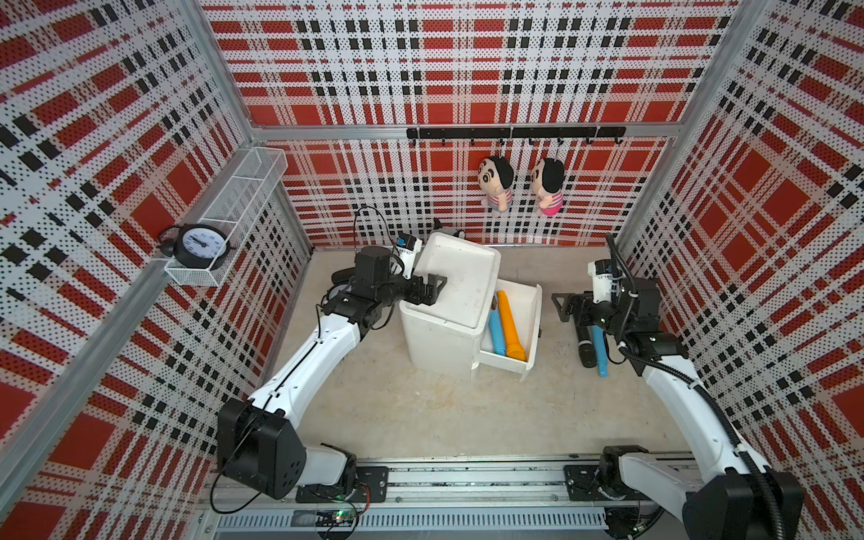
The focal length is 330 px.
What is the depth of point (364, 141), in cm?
95.8
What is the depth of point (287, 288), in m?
1.144
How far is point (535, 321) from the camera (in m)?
0.866
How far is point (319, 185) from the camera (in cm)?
106.9
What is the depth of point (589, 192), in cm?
111.4
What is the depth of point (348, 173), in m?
1.041
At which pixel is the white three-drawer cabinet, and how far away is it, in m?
(446, 336), 0.732 m
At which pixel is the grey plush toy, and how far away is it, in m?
(438, 227), 1.000 m
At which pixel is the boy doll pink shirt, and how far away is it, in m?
(548, 175), 0.948 m
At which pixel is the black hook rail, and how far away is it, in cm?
(501, 134), 90.3 cm
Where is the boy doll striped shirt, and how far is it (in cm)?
(496, 174), 92.7 cm
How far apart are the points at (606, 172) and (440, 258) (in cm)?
61.3
